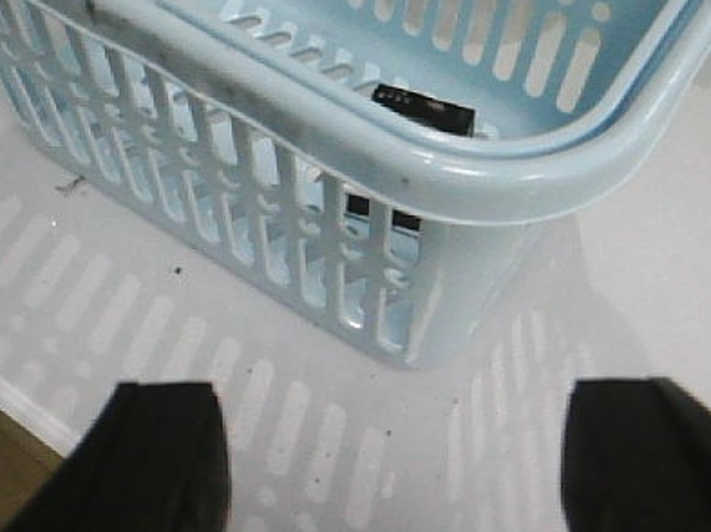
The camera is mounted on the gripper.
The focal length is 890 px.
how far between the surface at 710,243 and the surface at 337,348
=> The segment joining the surface at 710,243 and the surface at 337,348 has a length of 7.9 inches.
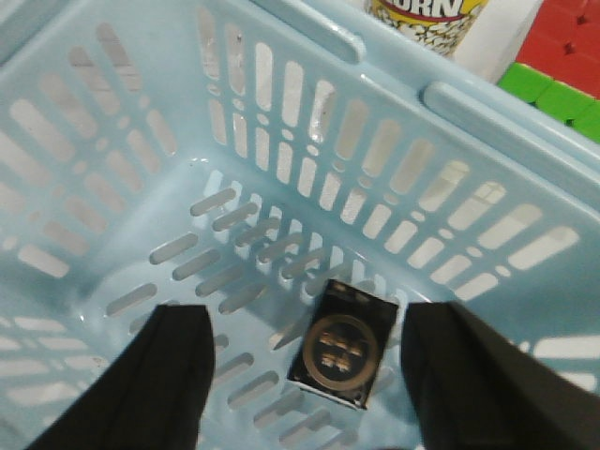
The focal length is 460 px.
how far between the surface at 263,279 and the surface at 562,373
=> The segment joining the surface at 263,279 and the surface at 562,373 has a length of 7.7 inches.
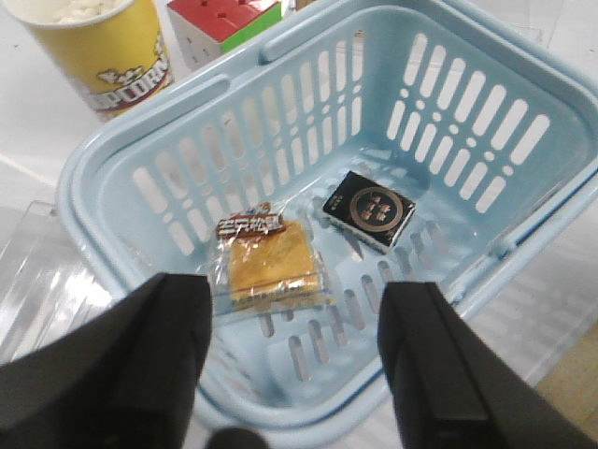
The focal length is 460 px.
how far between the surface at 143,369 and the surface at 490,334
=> The segment joining the surface at 143,369 and the surface at 490,334 has a length of 15.1 inches.
